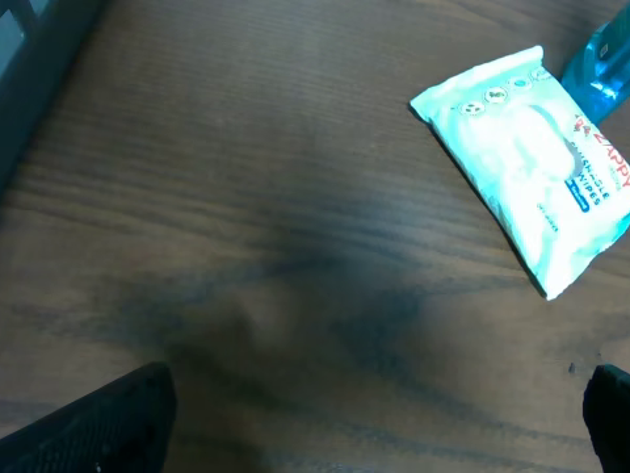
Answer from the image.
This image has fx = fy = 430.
end effector tip to the bottle seen at (629, 44) distance (millimetres)	234
